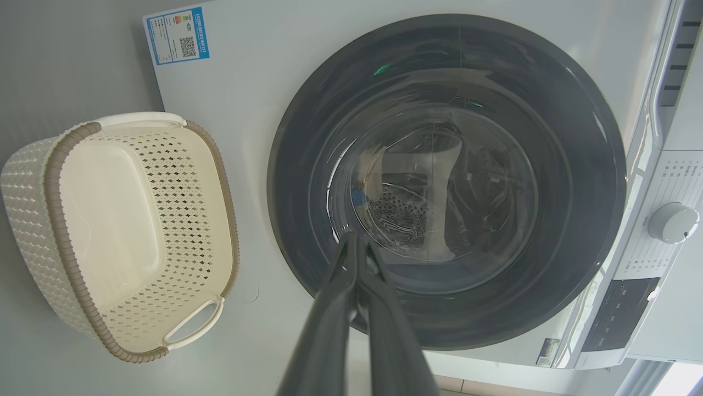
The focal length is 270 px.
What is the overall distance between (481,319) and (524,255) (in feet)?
0.371

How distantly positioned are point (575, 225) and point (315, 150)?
13.05 inches

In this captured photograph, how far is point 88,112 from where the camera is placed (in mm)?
324

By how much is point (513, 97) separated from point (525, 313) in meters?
0.286

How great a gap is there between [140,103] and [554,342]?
713 millimetres

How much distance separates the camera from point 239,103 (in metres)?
0.369

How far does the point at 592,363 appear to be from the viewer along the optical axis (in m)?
0.384

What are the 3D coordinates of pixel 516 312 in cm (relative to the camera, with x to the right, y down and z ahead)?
(22.9, 16.5, 36.6)

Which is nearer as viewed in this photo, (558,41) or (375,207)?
(558,41)

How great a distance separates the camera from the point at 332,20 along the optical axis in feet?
0.970

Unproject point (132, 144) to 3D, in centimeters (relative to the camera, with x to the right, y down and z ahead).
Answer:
(-30.9, -6.8, 36.5)

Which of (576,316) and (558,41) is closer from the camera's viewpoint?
(558,41)

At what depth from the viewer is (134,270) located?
1.273 ft

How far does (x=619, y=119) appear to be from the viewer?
0.264 m

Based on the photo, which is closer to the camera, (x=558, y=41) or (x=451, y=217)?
(x=558, y=41)

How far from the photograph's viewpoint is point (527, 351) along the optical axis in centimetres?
40.0

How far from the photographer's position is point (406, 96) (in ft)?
1.040

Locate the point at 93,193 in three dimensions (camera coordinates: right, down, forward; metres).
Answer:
(-0.336, 0.000, 0.332)

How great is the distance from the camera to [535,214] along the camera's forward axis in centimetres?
34.1

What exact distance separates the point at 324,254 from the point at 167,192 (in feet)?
0.873

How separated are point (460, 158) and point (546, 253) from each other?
0.164 metres
